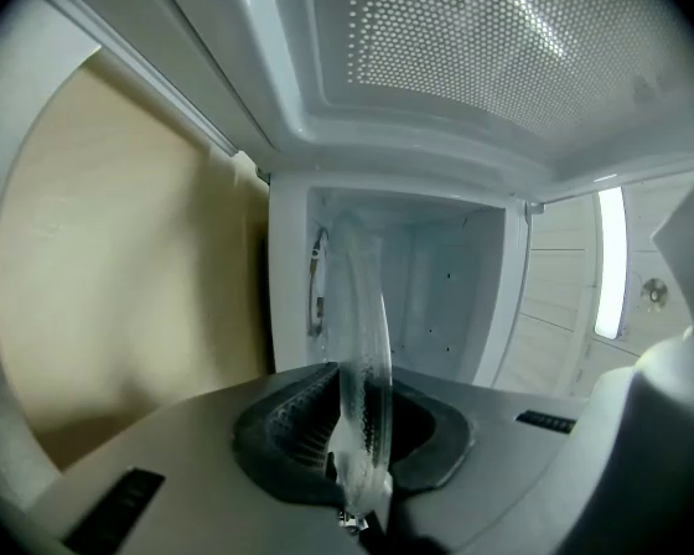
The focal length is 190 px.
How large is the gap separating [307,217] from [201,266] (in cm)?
8.1

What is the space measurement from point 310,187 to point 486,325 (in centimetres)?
21.3

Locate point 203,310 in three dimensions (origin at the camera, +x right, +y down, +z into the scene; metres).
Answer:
(-0.084, 0.020, 0.094)

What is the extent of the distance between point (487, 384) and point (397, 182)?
0.243m

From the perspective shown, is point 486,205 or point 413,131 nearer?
point 413,131

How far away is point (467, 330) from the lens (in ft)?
0.660

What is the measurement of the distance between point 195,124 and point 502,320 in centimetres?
28.2

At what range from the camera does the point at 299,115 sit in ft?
0.215

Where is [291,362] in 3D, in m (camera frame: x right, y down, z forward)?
(-0.049, 0.076, 0.156)

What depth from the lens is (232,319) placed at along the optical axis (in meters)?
0.126

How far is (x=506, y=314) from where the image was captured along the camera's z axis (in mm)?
157

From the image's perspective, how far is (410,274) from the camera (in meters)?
0.386

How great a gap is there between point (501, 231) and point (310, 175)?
0.180 metres

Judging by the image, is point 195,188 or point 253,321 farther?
point 253,321

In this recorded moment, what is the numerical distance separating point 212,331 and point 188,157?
10.1 cm

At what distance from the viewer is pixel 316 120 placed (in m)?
0.072

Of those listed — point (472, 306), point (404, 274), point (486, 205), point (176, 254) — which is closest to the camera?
point (176, 254)

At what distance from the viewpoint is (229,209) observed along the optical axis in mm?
113

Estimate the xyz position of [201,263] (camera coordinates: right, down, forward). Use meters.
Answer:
(-0.083, -0.008, 0.091)

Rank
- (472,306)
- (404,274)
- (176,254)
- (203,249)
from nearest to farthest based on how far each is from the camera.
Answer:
(176,254) < (203,249) < (472,306) < (404,274)

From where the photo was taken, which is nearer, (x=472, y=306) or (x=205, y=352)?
(x=205, y=352)

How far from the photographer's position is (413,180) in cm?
12.3

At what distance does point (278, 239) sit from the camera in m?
0.133
